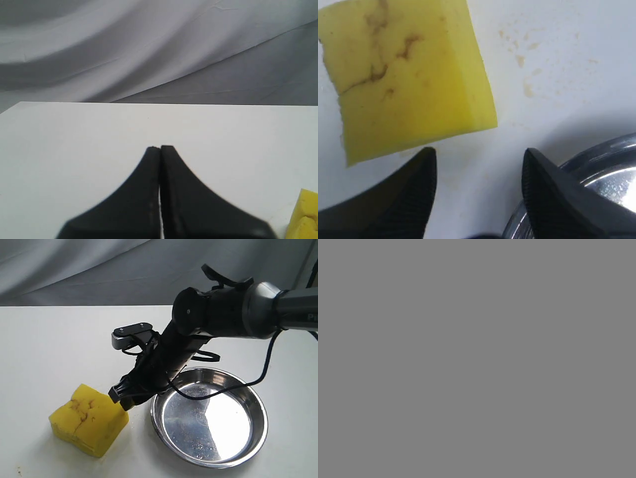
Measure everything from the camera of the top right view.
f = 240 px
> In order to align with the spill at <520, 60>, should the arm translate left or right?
right
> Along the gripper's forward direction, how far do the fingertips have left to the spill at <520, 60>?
9.2 centimeters
